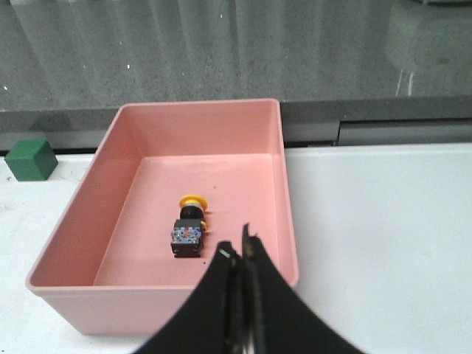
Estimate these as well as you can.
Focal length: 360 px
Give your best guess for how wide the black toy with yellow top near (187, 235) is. 1.6 inches
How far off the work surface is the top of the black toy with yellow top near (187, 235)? 1.3 inches
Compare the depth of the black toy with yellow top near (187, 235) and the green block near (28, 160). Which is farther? the green block
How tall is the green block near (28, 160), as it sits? 1.8 inches
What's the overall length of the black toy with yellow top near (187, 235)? 3.2 inches
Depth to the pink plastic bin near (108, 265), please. 17.7 inches
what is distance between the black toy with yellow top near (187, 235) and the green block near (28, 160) 11.6 inches
